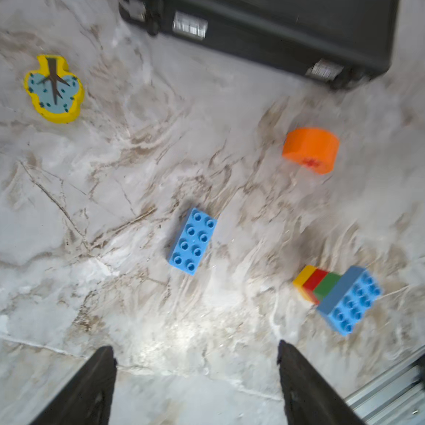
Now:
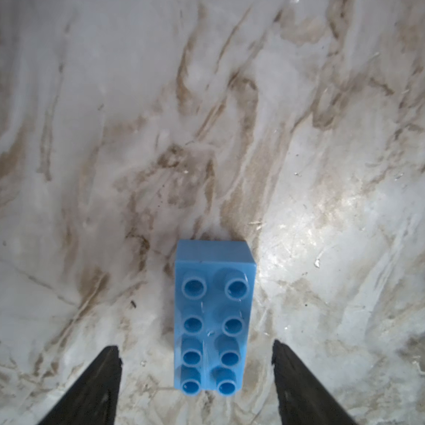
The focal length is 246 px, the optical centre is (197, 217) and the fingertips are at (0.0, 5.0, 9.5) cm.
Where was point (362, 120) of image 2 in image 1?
[257, 195]
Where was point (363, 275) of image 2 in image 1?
[246, 253]
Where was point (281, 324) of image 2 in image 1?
[212, 263]
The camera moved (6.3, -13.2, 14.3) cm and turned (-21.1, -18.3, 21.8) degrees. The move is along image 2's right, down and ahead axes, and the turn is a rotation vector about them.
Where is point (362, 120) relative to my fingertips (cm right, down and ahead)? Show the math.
In image 1: (257, 195)
Lens distortion: small
With the camera's turn undone = (257, 195) rotated by (21.1, 18.3, -21.8) degrees = (328, 40)
Disparity in y = 40 - 120 = -80 px
Pixels from centre = 40 - 217 = -177 px
Depth = (focal length × move down - pixels from centre × move ahead) / disparity = (246 × (-13.2) - (-177) × 14.3) / (-80) = (-3247.2 - (-2531.1)) / (-80) = -716.1 / (-80) = 9.0 cm
Right of the camera ≈ 6.1 cm
Down from the camera ≈ -3.3 cm
Offset = (right, down, depth) - fingertips = (6.1, -3.3, 9.0) - (0.0, 5.0, 9.5) = (6.1, -8.3, -0.5) cm
Between the fingers? no
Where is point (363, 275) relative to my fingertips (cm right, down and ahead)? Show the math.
In image 1: (246, 253)
Lens distortion: small
With the camera's turn undone = (246, 253) rotated by (21.1, 18.3, -21.8) degrees = (332, 120)
Disparity in y = 120 - 275 = -155 px
Pixels from centre = 120 - 217 = -97 px
Depth = (focal length × move down - pixels from centre × move ahead) / disparity = (246 × (-13.2) - (-97) × 14.3) / (-155) = (-3247.2 - (-1387.1)) / (-155) = -1860.1 / (-155) = 12.0 cm
Right of the camera ≈ 8.1 cm
Down from the camera ≈ 2.6 cm
Offset = (right, down, depth) - fingertips = (8.1, 2.6, 12.0) - (0.0, 5.0, 9.5) = (8.1, -2.4, 2.5) cm
Between the fingers? no
